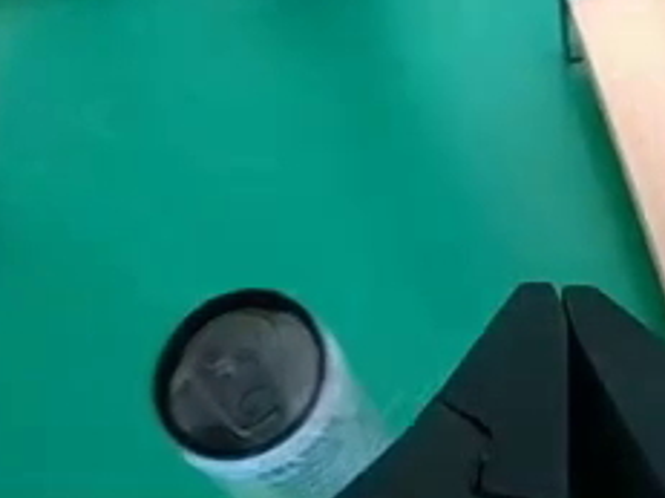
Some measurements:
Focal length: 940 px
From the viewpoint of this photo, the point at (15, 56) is 609 mm away.
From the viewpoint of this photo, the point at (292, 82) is 550 mm away.
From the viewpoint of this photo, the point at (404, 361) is 449 mm away.
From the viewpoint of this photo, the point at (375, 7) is 566 mm away.
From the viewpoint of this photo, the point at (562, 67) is 514 mm away.
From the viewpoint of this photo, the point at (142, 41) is 593 mm away.
